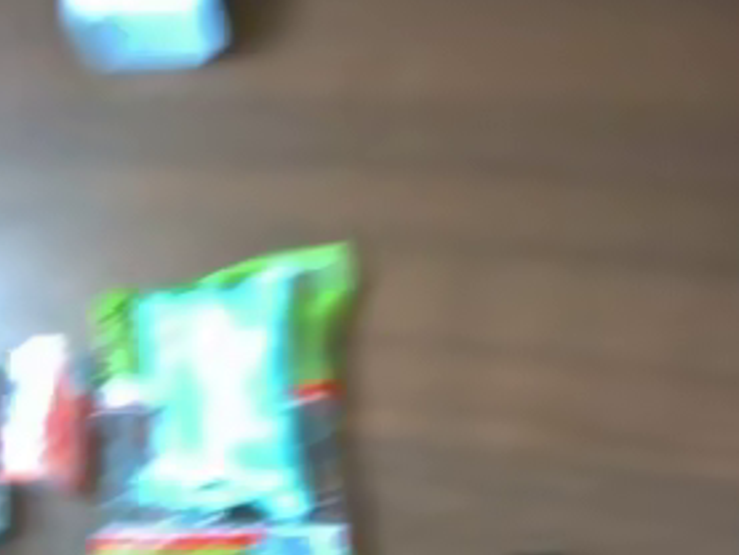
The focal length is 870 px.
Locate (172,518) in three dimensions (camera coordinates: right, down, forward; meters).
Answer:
(-0.100, 0.123, 0.430)

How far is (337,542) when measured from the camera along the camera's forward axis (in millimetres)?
424

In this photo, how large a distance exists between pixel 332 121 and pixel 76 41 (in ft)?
0.635

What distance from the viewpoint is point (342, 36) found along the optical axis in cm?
54.5

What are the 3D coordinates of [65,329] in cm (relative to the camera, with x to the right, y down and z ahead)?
(-18.2, 3.2, 49.8)

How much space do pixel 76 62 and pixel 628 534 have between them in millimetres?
434

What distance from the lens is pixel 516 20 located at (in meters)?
0.535

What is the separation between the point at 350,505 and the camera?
17.73 inches

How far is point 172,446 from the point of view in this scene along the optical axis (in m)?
0.421

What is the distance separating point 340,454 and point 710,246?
21.8 centimetres

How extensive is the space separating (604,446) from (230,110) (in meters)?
0.287

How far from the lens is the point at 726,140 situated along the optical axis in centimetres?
49.7

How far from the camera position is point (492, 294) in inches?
18.91

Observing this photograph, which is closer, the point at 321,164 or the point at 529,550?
the point at 529,550

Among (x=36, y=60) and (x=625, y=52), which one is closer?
(x=625, y=52)

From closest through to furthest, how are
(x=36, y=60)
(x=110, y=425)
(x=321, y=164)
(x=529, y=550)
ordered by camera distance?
(x=529, y=550) < (x=110, y=425) < (x=321, y=164) < (x=36, y=60)

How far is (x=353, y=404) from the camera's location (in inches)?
18.40
